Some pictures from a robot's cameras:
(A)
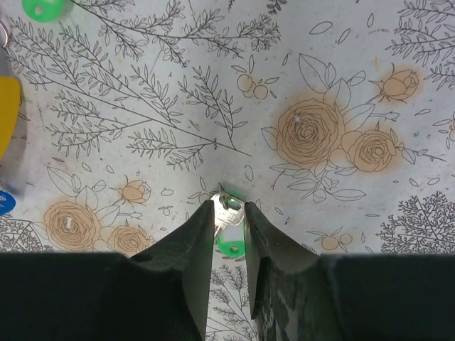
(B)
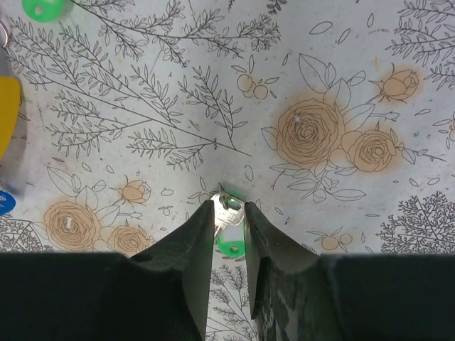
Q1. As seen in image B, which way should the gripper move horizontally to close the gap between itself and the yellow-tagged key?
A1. Left.

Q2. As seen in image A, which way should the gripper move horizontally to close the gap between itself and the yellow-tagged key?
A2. Left.

